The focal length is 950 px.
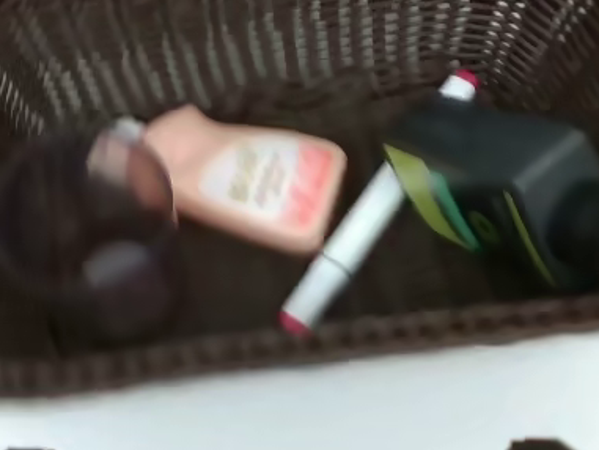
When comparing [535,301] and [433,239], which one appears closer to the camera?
[535,301]

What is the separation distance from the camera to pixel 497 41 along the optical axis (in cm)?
46.0

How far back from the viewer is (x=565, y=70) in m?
0.433

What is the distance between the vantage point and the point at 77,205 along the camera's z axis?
0.450m

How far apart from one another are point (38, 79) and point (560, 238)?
24.8cm

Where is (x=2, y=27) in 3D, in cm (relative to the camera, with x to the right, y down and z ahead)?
(-13.1, -8.7, 41.8)

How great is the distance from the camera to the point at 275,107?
0.475 metres

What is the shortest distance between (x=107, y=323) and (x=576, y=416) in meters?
0.213

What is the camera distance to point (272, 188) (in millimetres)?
426

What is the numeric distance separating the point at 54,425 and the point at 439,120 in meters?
0.219

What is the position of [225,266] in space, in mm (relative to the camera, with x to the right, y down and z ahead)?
(-35, 20, 450)

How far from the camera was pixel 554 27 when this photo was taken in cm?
43.3

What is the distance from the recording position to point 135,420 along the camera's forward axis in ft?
1.414

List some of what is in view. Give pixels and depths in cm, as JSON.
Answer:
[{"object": "brownish cup", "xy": [85, 228], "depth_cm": 45.4}, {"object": "white red-capped marker", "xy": [345, 252], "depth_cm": 43.2}, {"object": "pink bottle", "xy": [249, 183], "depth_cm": 42.7}, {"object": "dark green pump bottle", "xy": [518, 195], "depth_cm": 34.4}]

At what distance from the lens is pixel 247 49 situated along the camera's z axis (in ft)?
1.479

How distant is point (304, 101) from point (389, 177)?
2.55 inches

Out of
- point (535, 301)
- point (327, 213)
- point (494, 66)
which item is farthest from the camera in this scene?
point (494, 66)

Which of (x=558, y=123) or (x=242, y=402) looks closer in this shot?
(x=558, y=123)
